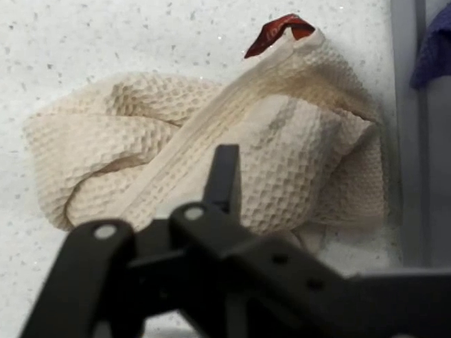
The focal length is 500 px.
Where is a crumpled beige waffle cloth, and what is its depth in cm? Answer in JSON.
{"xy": [276, 158], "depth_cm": 21.2}
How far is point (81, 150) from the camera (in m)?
0.238
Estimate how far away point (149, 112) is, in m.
0.263
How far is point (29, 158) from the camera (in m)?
0.291
